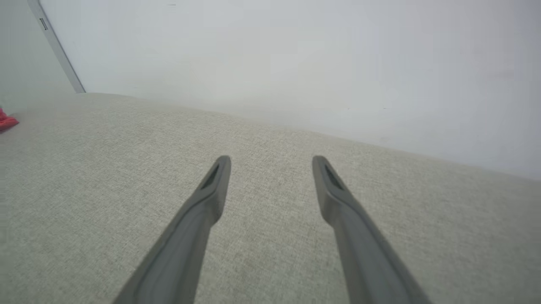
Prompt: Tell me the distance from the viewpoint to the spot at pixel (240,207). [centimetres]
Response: 18.1 centimetres.

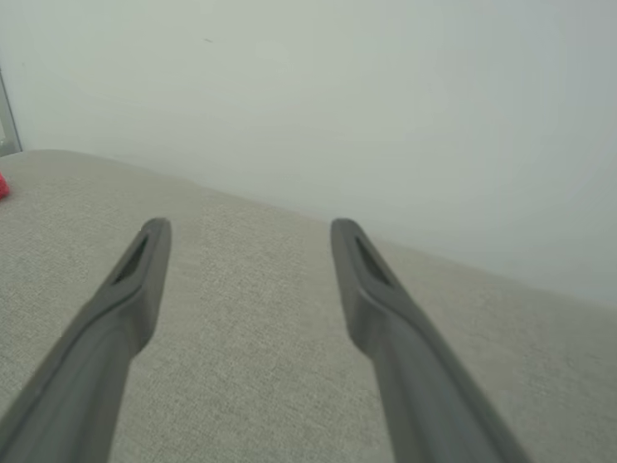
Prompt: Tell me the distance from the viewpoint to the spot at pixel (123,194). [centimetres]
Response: 48.1 centimetres.

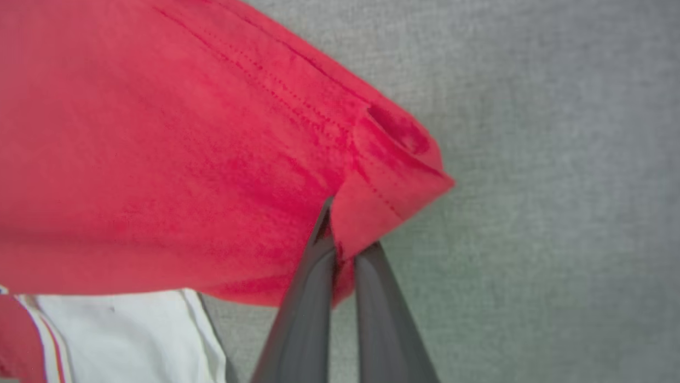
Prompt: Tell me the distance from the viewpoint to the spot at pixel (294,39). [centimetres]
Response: 11.4 centimetres.

